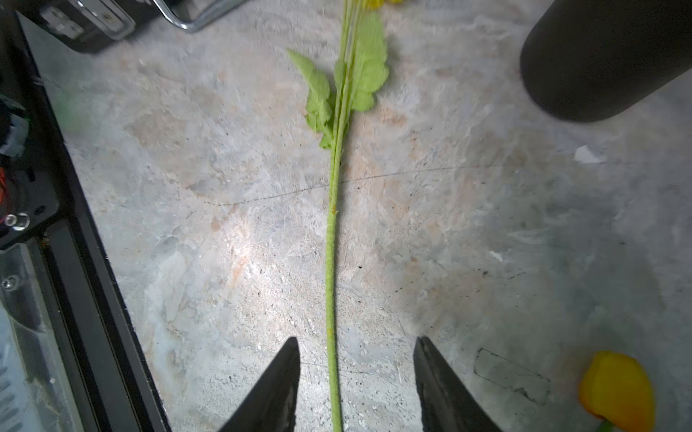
How far must I translate sideways so my jaws align with the yellow spray stem seen at <332, 261>, in mm? About 17 millimeters left, I think.
What's the forward offset of the yellow spray stem seen at <332, 261> from the fingertips along the tool axis, in mm? That'd be 97 millimeters.
